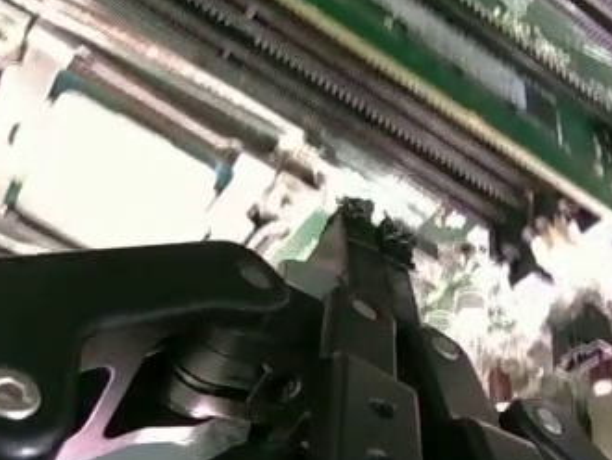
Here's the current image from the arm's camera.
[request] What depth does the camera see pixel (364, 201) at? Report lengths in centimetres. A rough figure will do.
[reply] about 17 centimetres
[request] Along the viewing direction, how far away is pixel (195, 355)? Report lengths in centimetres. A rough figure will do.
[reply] about 11 centimetres
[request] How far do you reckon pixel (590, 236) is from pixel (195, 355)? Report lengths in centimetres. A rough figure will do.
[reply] about 9 centimetres
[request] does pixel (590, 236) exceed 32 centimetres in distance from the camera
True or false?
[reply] false
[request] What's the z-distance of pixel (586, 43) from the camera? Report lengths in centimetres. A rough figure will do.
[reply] about 14 centimetres
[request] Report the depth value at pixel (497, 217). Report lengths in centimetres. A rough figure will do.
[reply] about 17 centimetres
